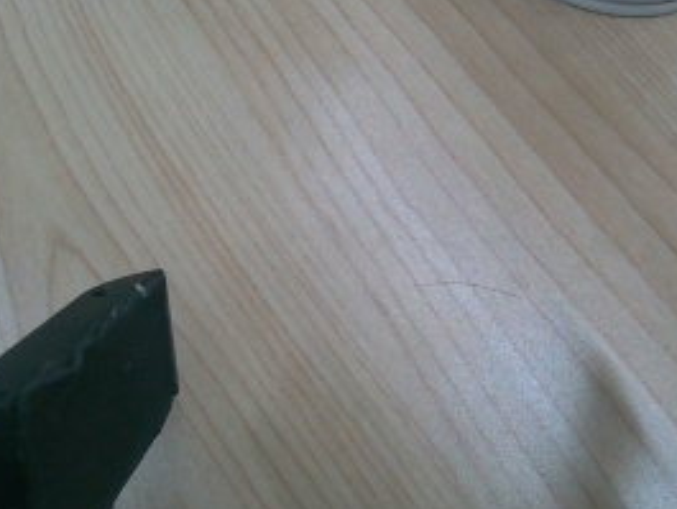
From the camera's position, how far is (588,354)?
0.378 ft

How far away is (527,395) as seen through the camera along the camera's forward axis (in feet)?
0.371

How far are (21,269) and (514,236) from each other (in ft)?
0.377

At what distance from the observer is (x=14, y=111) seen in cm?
15.3

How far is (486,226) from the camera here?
129mm

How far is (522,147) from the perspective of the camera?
0.448ft

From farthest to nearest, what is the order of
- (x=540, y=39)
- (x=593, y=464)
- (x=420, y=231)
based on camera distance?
(x=540, y=39)
(x=420, y=231)
(x=593, y=464)

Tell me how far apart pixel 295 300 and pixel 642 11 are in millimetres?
124

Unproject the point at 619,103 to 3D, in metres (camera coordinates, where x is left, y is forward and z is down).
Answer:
(-0.074, 0.140, -0.040)

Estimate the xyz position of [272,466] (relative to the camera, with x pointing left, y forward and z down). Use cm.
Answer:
(1.3, 11.2, 4.2)

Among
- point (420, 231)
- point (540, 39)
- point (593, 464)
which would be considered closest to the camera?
point (593, 464)

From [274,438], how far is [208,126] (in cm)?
8.0

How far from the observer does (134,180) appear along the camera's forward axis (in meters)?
0.142

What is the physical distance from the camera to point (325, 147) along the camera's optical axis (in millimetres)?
141

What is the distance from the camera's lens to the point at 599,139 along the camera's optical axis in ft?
0.446

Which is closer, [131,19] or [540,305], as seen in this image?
[540,305]

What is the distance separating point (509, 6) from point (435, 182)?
6.3 cm

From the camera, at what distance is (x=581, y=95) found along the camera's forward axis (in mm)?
142

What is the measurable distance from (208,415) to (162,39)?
4.14 inches

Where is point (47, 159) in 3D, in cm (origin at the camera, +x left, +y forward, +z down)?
(7.3, 14.6, -2.4)

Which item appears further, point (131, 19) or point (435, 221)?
point (131, 19)

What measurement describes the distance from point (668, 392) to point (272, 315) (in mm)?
86

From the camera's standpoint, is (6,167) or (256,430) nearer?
(256,430)
